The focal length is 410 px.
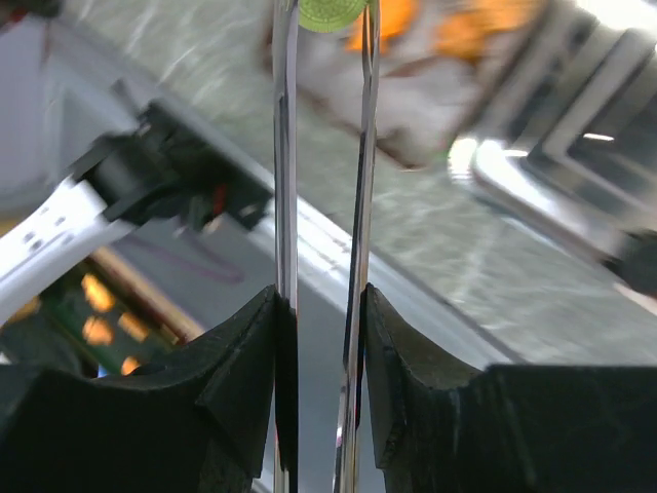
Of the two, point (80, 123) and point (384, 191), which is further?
point (80, 123)

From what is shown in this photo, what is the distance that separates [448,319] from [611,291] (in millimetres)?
153

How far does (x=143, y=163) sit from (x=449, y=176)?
29.1 cm

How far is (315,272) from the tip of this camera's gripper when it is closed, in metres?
0.343

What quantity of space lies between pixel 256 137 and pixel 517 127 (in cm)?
27.2

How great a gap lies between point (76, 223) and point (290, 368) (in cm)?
33.7

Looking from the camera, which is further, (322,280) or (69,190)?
(322,280)

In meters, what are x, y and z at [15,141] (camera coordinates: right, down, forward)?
(-0.498, -0.160, 0.621)

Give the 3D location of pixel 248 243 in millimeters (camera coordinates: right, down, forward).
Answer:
(-113, 0, 520)

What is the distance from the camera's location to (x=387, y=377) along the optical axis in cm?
7.4

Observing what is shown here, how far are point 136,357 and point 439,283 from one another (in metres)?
0.523

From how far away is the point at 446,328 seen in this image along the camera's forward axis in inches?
17.35

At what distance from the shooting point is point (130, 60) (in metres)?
0.496

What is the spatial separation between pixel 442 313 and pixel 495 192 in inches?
5.76

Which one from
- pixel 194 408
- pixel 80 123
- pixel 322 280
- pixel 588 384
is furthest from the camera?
pixel 80 123

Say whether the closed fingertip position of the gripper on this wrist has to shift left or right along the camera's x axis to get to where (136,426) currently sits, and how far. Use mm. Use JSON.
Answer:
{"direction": "left", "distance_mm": 20}

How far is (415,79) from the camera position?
1.093 ft

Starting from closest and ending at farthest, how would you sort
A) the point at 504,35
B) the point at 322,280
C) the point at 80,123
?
1. the point at 504,35
2. the point at 322,280
3. the point at 80,123

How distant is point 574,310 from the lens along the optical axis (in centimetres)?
37.3

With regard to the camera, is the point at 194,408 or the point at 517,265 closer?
the point at 194,408

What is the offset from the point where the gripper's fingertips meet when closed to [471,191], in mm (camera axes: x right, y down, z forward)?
(127, -66, 213)

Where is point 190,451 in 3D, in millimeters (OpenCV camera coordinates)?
(-23, 32, 62)

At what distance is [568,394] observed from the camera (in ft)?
0.106

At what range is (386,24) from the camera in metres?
0.329

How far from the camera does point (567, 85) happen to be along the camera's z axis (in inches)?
12.19

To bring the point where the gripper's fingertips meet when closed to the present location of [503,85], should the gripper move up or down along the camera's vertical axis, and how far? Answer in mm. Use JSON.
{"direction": "up", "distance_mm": 146}

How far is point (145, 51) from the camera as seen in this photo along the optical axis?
1.578ft
